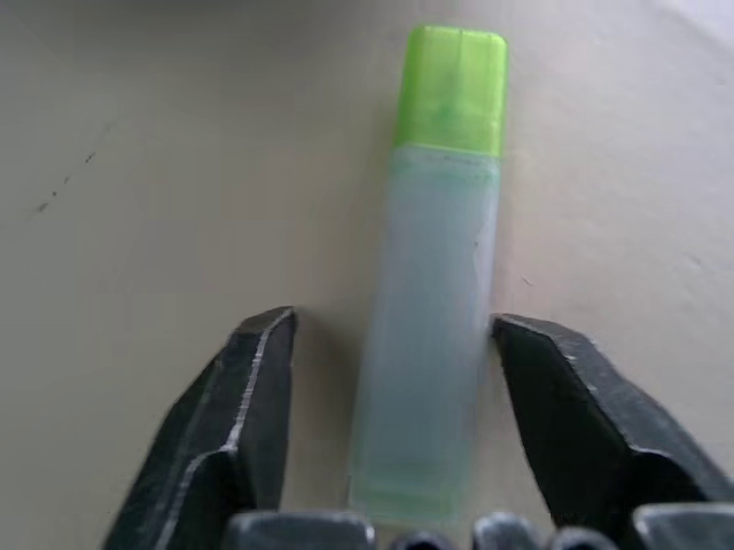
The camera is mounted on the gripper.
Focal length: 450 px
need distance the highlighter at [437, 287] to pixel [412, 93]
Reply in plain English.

A string stretched from the highlighter at [437, 287] to pixel [412, 93] would measure 0.044 meters.

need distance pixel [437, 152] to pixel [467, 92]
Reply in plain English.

A string stretched from pixel [437, 152] to pixel [467, 92] would measure 0.016 meters.

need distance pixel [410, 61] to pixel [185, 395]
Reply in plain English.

A string stretched from pixel [410, 61] to pixel [185, 395] would measure 0.086 meters.

